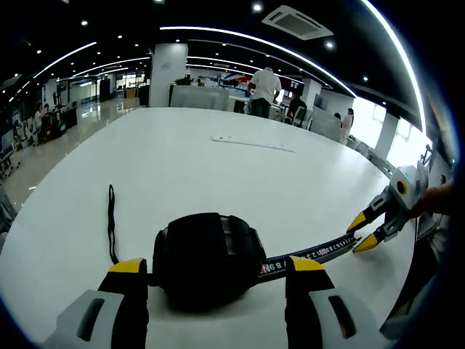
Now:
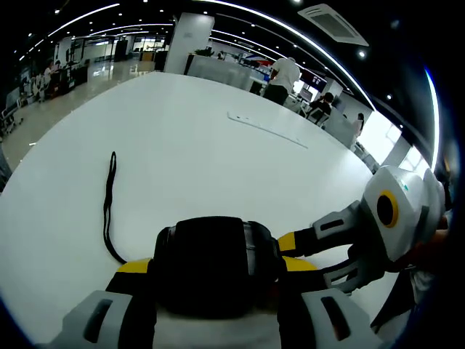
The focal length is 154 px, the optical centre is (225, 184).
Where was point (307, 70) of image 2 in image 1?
[284, 76]
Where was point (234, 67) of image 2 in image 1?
[214, 91]
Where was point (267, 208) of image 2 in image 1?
[259, 213]
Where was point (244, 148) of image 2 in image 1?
[231, 164]
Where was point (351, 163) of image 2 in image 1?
[346, 156]
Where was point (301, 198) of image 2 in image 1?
[294, 198]
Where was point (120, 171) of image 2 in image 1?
[120, 200]
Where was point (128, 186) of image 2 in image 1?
[128, 212]
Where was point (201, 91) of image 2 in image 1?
[186, 120]
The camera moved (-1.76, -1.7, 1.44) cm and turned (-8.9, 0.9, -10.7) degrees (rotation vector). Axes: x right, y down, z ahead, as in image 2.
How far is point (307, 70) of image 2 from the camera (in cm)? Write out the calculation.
Match in image 1: (284, 76)
Lens distortion: too large to triangulate
Depth by eye: about 377.4 cm
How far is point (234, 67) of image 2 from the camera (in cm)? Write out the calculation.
Match in image 1: (214, 91)
Lens distortion: too large to triangulate
Depth by eye: about 97.0 cm
